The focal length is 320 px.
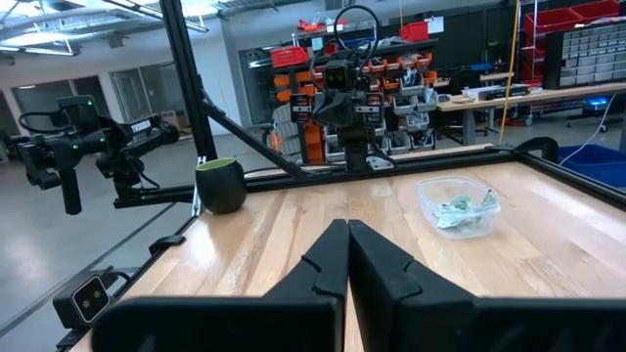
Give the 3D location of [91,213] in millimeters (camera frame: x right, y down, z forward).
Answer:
(-2482, 403, 3490)

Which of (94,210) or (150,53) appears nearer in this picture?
(94,210)

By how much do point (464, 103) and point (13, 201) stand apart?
567.8 centimetres

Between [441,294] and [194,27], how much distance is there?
5986mm

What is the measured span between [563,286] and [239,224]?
50.0cm

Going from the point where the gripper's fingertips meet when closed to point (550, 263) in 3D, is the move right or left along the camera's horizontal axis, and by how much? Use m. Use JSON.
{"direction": "right", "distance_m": 0.268}

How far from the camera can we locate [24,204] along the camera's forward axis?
4.146 metres

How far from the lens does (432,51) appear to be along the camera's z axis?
2167 millimetres

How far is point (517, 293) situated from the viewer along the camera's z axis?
33.2 cm

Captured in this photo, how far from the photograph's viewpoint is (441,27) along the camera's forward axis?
168.61 inches

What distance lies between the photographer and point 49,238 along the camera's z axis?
2.962 metres

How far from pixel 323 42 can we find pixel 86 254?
2.454 metres

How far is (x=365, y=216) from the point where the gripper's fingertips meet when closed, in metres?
0.467

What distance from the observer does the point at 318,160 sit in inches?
105.80

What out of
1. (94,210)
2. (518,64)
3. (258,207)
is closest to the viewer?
(258,207)

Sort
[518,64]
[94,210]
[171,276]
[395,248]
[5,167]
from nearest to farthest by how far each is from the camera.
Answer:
[395,248] < [171,276] < [94,210] < [518,64] < [5,167]

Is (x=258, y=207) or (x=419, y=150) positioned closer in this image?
(x=258, y=207)

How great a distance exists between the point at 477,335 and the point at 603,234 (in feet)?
1.716

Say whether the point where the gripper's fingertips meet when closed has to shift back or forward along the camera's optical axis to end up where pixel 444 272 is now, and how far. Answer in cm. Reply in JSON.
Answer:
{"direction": "forward", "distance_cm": 27.6}

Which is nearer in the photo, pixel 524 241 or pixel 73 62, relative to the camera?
pixel 524 241

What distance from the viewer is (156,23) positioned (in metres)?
5.059

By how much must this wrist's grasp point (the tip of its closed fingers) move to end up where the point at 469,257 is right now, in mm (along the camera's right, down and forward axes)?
(189, 85, 296)

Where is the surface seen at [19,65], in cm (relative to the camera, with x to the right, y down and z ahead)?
(-457.9, -174.2, 486.5)

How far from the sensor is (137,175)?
0.807 m

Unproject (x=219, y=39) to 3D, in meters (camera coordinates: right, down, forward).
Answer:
(-1.576, -2.288, 5.227)

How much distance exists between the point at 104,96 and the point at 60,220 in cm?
265.1

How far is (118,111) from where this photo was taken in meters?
5.312
